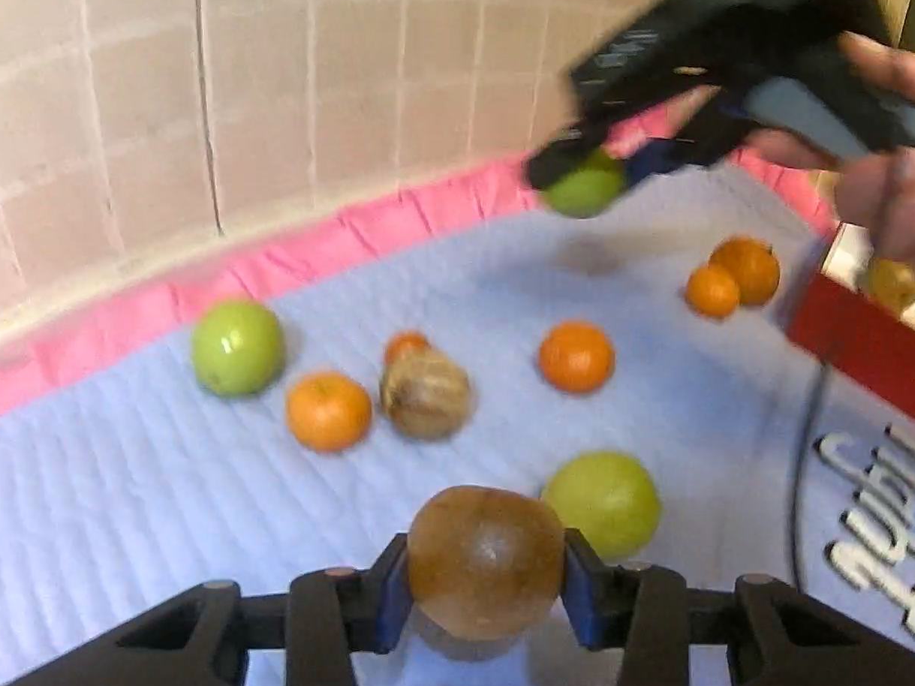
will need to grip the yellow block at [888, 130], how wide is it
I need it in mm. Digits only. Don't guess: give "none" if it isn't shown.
none
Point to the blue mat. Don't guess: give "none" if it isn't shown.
[109, 546]
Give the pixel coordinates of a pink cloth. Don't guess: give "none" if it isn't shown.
[335, 246]
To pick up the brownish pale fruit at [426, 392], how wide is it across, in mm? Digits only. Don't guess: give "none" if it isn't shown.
45
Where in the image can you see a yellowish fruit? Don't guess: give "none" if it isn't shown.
[894, 284]
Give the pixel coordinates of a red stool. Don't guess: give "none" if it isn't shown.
none
